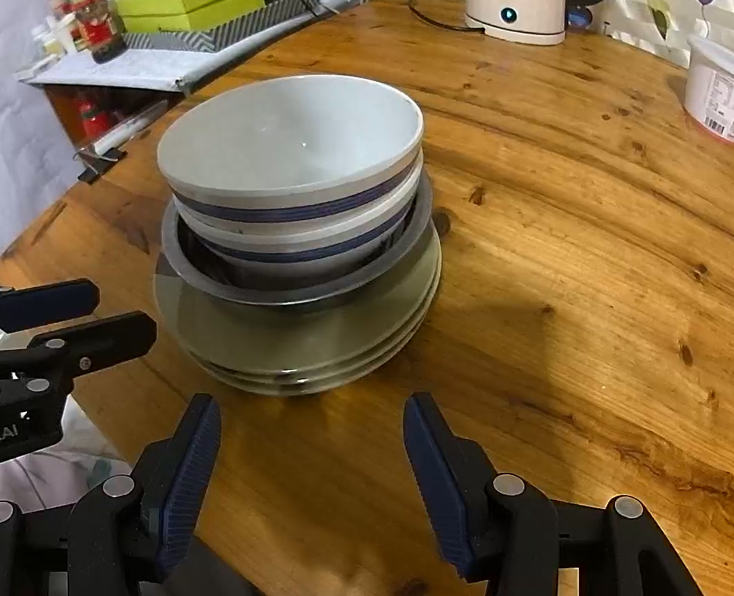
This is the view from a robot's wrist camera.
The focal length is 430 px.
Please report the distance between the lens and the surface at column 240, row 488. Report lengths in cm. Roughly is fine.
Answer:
approximately 18 cm
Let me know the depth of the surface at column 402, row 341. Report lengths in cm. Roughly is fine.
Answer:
approximately 19 cm
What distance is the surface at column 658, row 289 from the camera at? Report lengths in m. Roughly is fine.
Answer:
approximately 0.22 m
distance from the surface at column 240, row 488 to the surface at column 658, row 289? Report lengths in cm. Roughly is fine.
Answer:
approximately 26 cm
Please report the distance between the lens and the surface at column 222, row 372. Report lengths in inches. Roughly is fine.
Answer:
approximately 7 in
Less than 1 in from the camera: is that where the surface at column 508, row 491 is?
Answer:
no
